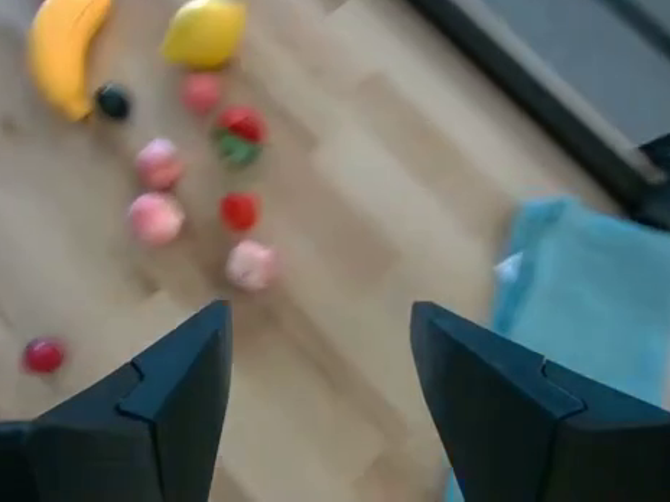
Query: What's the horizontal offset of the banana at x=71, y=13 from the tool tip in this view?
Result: I'd say 16 centimeters left.
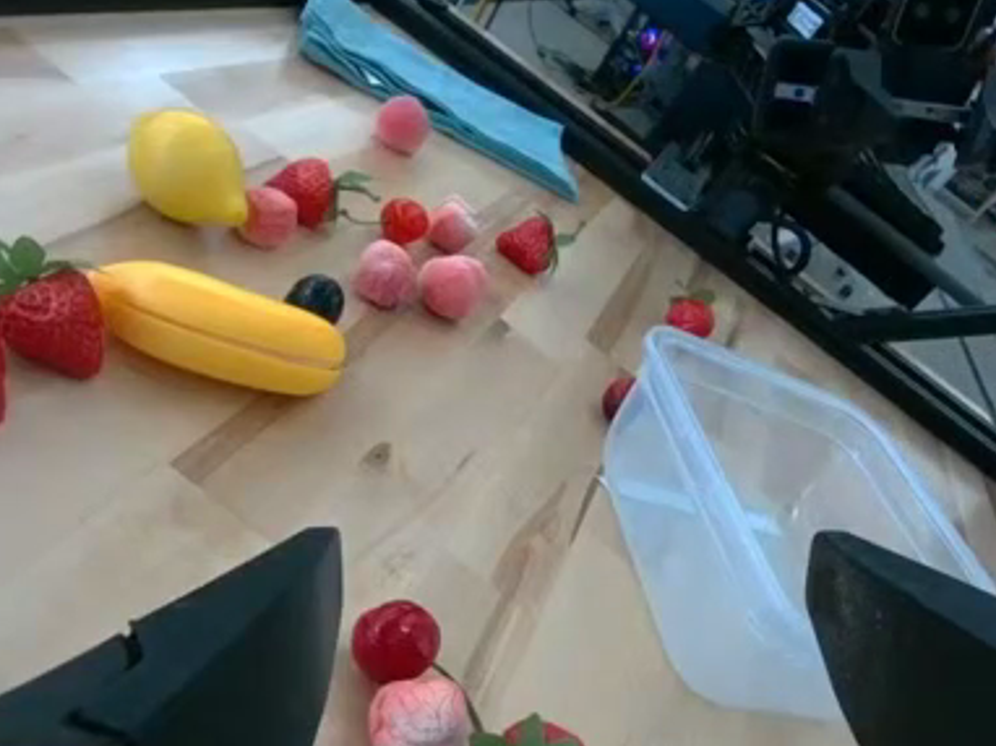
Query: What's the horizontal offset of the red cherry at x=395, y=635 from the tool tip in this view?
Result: I'd say 5 centimeters left.
